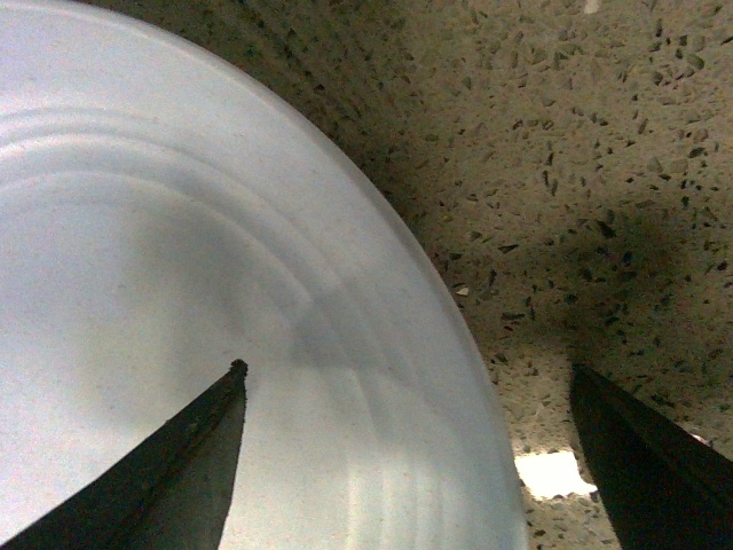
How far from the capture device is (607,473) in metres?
0.086

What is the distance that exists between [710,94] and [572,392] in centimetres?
6.7

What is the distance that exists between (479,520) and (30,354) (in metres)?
0.116

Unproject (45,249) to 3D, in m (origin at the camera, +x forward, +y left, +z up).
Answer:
(0.114, 0.081, 0.008)

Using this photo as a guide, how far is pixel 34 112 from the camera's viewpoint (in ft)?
0.350

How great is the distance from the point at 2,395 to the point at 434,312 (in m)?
0.116

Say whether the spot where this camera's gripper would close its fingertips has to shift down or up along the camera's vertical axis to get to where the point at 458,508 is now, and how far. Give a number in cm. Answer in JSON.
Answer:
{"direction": "down", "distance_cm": 2.4}

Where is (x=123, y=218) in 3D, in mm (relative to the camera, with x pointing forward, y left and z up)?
(109, 59, 15)

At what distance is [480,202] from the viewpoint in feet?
0.332

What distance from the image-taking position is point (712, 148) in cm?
9.2

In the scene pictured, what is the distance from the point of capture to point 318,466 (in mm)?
109

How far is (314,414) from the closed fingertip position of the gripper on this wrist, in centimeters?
2.4

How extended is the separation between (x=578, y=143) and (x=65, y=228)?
12.2cm

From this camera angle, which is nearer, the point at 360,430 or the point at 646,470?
the point at 646,470

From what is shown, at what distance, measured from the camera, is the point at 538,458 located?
0.106m

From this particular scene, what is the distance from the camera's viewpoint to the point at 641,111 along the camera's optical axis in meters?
0.094

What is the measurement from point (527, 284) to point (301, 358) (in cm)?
5.4

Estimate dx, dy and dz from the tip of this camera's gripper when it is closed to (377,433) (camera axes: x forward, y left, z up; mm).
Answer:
(4, 5, -13)

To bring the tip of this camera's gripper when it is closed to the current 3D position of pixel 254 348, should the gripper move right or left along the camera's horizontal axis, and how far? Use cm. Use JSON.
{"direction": "left", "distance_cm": 3.4}

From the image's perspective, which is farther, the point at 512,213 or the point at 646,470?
the point at 512,213

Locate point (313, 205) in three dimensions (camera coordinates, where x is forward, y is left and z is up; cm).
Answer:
(9.5, 1.1, 1.6)

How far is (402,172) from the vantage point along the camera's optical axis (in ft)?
0.337

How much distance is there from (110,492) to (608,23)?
0.403 ft

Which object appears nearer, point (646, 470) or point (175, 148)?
point (646, 470)

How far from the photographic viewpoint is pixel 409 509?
0.103 m
